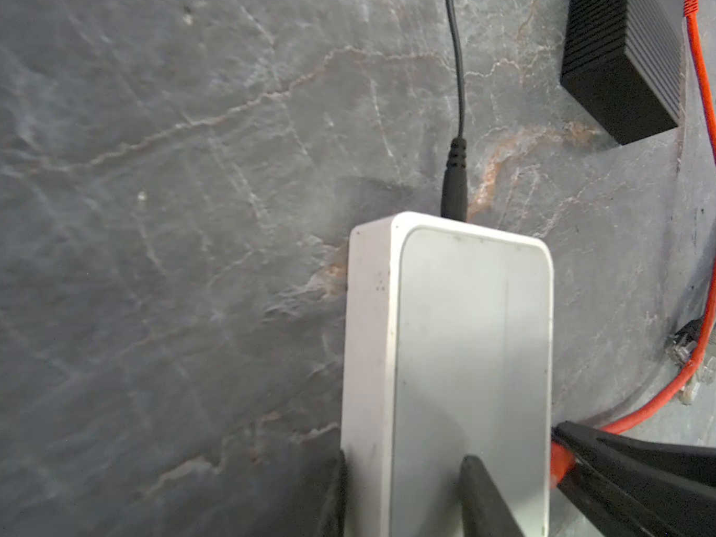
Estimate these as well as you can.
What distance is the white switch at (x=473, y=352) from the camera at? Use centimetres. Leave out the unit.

9.3

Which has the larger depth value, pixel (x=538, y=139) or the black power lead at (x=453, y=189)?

pixel (x=538, y=139)

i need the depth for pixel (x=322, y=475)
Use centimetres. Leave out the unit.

9.7

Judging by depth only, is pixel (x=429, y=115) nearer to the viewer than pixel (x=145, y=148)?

nope

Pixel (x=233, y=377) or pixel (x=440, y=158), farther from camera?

pixel (x=440, y=158)

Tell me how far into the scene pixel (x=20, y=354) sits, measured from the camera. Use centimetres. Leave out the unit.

7.1

